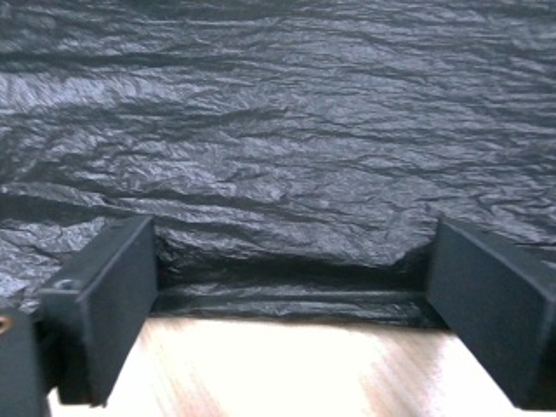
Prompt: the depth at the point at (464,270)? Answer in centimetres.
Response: 8.1 centimetres

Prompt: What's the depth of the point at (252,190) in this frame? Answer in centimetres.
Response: 10.1 centimetres

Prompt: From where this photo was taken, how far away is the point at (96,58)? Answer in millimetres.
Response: 134 millimetres

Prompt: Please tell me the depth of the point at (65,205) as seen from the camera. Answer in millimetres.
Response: 96 millimetres

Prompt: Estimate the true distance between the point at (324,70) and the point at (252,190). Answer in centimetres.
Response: 6.2 centimetres

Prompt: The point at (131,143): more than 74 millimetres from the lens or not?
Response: Yes

